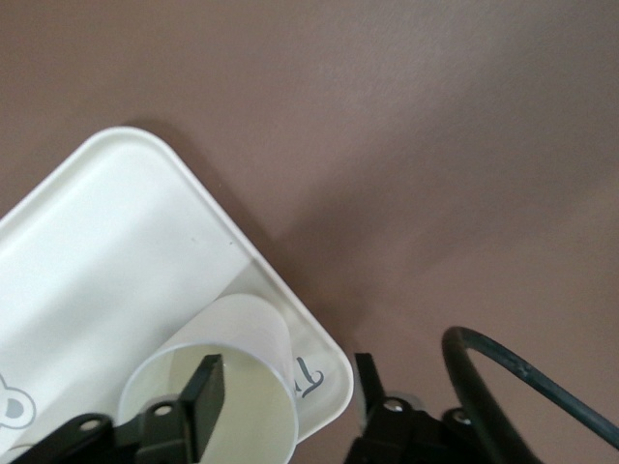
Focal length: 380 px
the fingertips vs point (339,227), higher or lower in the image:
lower
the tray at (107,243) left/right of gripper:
left
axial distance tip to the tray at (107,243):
3 inches
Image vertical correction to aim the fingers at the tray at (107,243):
up
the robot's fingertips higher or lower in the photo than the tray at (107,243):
lower
